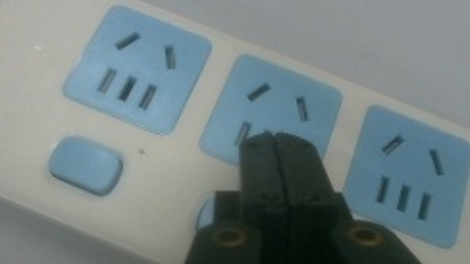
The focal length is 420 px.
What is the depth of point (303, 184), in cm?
8.1
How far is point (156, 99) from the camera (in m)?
0.12
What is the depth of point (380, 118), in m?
0.13
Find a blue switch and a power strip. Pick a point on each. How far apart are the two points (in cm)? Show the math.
Blue switch: pixel (85, 164), depth: about 11.2 cm
Power strip: pixel (93, 105), depth: about 11.8 cm
Offset in the image plane: about 1.6 cm
Depth offset = 11.8 - 11.2 = 0.6 cm
Distance = sqrt(offset in the image plane^2 + depth offset^2) = sqrt(1.6^2 + 0.6^2) = 1.7 cm
